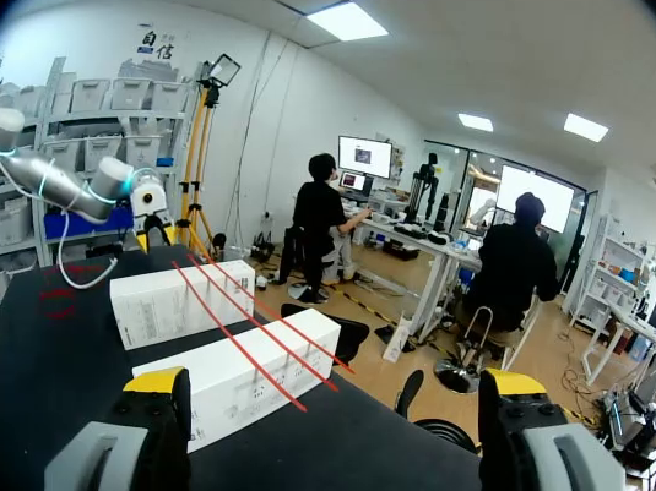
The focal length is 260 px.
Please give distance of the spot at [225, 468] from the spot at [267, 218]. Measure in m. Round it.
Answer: 3.0 meters
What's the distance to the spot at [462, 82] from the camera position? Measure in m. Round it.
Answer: 2.5 meters
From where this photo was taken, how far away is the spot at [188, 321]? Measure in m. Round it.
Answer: 0.4 meters
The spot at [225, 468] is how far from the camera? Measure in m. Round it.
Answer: 0.2 meters
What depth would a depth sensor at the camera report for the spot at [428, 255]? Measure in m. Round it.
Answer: 4.3 meters
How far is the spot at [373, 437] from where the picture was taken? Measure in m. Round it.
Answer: 0.3 meters
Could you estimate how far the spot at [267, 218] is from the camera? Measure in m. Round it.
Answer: 3.1 meters
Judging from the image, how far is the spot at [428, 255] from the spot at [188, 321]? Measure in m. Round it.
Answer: 4.4 meters
